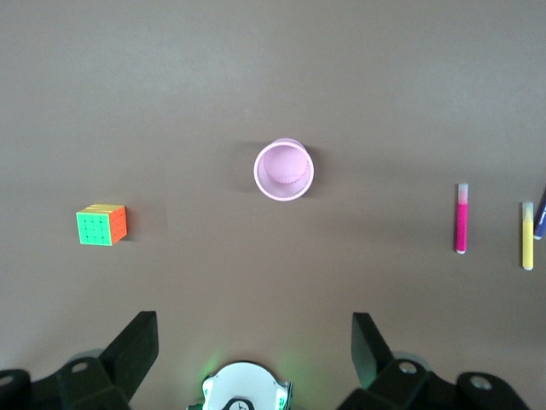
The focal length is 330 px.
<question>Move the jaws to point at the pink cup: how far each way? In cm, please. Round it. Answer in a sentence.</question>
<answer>Shift 2 cm to the right and 10 cm up.</answer>
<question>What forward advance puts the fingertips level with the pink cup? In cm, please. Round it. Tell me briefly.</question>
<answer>43 cm along the approach axis.</answer>
